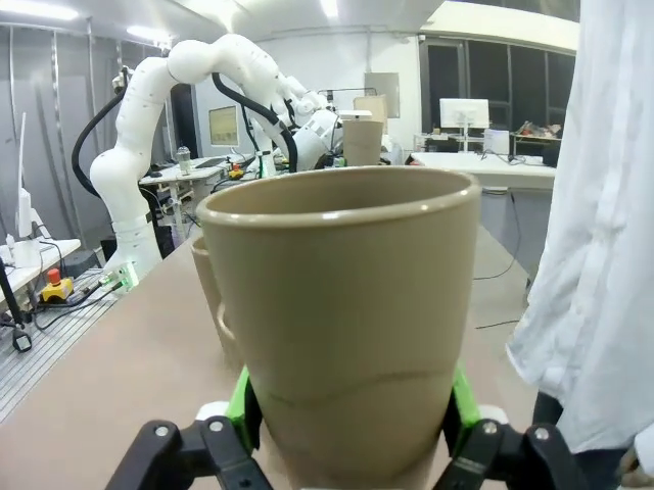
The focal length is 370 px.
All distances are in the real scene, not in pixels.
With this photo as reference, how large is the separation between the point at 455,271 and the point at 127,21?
519.9 cm

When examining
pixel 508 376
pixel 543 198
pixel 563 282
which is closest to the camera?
pixel 563 282

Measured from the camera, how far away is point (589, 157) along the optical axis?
36.4 cm

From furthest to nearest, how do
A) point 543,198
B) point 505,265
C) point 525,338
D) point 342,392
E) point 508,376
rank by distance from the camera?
point 505,265 → point 543,198 → point 508,376 → point 525,338 → point 342,392

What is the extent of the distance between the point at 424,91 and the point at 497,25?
1800 millimetres

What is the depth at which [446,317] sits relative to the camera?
0.250 feet

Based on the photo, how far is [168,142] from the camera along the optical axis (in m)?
4.942

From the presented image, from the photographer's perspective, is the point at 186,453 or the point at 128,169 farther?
the point at 128,169

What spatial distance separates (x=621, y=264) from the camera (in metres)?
0.321

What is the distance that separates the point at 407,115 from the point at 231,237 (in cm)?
613.1

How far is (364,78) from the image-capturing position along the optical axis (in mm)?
5332

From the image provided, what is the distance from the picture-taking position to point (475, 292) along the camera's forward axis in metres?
2.270

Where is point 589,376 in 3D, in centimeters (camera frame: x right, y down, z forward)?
(33.0, 14.9, 35.9)

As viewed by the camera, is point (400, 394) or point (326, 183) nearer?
point (400, 394)

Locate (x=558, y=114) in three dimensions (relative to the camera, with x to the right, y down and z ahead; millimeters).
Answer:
(4151, -2575, 5269)

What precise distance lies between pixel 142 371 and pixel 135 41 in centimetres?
528.2

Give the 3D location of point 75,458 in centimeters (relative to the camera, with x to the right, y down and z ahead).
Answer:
(-27.0, 21.6, 28.1)

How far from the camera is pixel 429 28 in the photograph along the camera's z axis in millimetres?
4908

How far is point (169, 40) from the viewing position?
4460 mm

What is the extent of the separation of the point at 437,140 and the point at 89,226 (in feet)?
15.444

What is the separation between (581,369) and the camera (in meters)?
0.384

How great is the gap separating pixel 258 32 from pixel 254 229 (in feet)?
20.285

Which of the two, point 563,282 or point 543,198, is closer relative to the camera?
point 563,282
